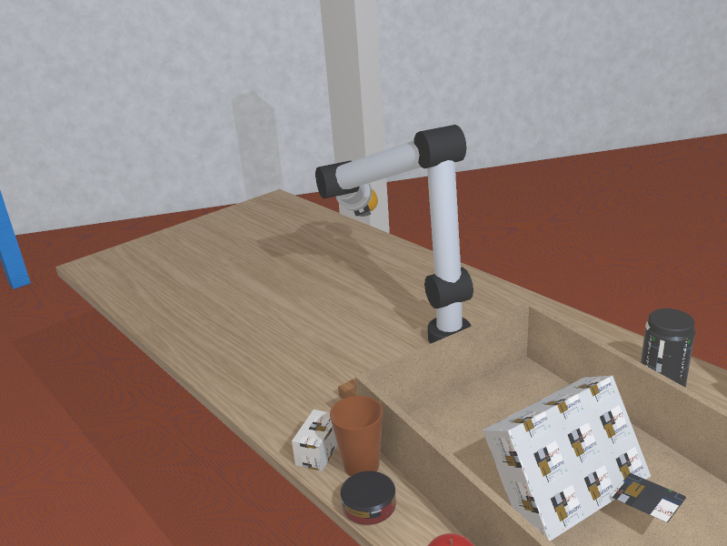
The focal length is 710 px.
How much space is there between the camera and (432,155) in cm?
129.5

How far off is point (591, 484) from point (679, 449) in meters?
0.227

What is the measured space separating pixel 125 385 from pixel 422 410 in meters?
1.676

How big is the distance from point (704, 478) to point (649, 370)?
0.180 meters

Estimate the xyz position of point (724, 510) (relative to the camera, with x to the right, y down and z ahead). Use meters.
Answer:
(0.532, 0.350, 1.046)

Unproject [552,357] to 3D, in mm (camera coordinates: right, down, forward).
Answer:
(360, 161, 1358)

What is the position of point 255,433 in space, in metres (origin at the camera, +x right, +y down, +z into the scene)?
(-0.194, 0.289, 1.279)

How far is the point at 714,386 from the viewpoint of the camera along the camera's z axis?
4.283ft

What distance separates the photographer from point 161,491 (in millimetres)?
2139

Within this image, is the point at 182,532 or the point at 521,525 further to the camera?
the point at 182,532

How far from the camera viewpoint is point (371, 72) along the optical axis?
2200mm

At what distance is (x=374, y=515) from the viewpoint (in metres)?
1.062

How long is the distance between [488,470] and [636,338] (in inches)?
19.83

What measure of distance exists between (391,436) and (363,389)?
3.66 inches

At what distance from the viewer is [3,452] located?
2.350m

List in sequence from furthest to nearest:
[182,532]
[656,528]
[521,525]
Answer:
[182,532]
[656,528]
[521,525]

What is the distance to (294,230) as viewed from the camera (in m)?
2.064

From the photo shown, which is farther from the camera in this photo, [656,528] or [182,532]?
[182,532]

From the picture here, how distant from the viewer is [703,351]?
8.436 feet

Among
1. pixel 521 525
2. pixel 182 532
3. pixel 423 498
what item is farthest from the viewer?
pixel 182 532

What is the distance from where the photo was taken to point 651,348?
4.135ft

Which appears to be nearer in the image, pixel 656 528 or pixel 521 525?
pixel 521 525

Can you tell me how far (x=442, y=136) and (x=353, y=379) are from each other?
486mm
